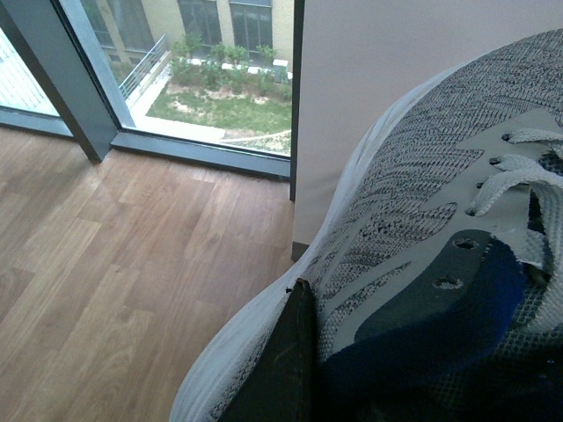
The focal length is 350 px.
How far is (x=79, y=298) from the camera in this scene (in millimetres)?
1005

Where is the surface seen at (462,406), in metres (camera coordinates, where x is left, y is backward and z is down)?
(-0.036, -0.070, 0.038)

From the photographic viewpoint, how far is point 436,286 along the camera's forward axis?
0.221 feet

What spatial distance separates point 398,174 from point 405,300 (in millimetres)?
52

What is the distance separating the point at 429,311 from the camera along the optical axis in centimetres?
6.2

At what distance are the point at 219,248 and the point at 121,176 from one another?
0.511 metres

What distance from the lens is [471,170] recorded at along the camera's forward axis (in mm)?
95

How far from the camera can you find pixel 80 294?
3.317 ft

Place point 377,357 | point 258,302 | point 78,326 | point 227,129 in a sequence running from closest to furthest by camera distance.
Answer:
point 377,357, point 258,302, point 78,326, point 227,129

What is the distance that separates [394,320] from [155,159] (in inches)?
55.45

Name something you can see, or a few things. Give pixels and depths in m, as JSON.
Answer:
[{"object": "wooden floor", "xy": [106, 264], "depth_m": 1.074}]

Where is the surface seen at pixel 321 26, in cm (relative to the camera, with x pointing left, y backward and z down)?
(-5.5, -47.7, -25.9)

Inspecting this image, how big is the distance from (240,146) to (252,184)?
0.141m

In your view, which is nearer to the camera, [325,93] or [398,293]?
[398,293]

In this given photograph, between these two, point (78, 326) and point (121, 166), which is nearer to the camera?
point (78, 326)

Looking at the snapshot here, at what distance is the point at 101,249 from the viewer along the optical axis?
43.62 inches

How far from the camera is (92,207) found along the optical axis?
121.3 centimetres

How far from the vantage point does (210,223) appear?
3.831 ft
